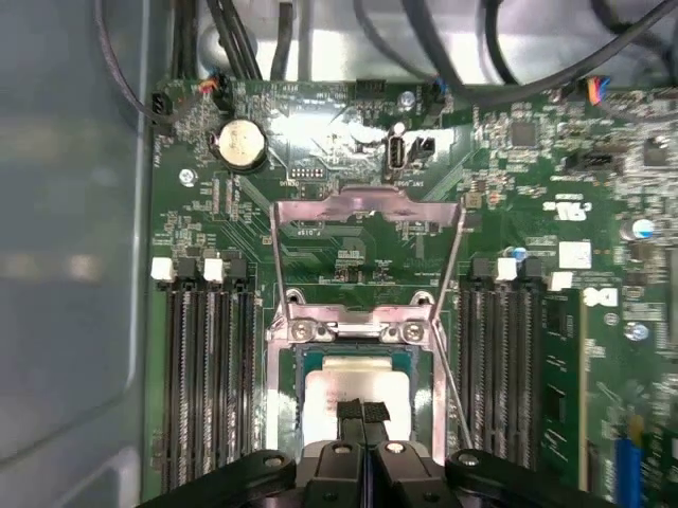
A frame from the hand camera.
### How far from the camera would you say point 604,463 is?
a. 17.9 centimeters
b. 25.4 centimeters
a

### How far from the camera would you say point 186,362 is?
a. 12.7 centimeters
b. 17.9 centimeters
b

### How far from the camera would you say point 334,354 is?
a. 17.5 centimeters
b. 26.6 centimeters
a

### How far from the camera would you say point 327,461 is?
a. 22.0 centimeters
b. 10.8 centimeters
b

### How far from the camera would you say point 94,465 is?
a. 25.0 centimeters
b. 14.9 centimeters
b

